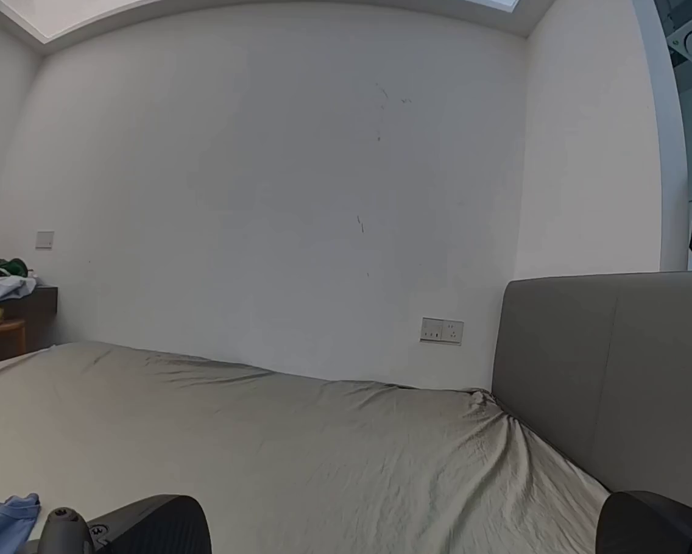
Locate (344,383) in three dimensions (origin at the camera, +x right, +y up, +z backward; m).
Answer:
(-0.013, -0.427, -1.354)

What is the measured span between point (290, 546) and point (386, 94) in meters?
1.65

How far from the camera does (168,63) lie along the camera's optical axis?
154.7cm

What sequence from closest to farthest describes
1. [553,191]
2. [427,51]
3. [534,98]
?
1. [553,191]
2. [534,98]
3. [427,51]

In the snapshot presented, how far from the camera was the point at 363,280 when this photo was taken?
4.679ft

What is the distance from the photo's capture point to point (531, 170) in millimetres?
1319

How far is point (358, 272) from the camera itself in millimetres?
1429

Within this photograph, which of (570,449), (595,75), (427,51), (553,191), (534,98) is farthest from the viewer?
(427,51)

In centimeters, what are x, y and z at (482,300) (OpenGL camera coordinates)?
(58.0, -9.1, -139.2)

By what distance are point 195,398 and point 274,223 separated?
2.548ft

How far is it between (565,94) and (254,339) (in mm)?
1606

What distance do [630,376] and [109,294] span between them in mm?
2021

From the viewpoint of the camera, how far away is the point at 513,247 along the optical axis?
1395 millimetres

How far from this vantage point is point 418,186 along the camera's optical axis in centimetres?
143.5

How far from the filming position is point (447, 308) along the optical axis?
1400mm

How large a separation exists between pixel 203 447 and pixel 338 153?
48.25 inches

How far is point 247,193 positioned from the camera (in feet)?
4.84

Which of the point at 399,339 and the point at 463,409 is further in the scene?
the point at 399,339

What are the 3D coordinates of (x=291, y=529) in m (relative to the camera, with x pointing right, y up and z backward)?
(-0.103, -0.387, -0.445)

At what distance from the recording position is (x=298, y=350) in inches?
56.16

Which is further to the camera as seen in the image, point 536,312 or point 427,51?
point 427,51

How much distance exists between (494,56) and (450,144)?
611 mm

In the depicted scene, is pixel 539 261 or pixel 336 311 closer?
pixel 539 261
